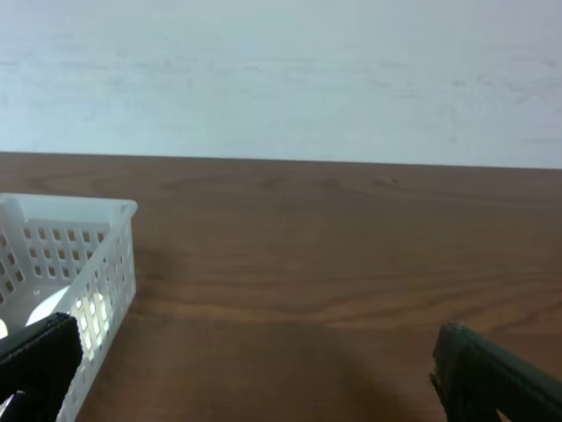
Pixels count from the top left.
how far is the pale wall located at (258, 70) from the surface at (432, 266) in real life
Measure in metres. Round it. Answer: 0.35 m
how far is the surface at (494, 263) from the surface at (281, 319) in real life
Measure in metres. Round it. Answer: 0.25 m
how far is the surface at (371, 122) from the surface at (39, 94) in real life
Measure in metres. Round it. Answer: 0.51 m
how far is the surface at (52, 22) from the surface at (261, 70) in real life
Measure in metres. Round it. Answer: 0.30 m
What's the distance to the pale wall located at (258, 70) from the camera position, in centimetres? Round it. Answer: 55 cm
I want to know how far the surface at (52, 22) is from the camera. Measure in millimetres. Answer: 495 mm
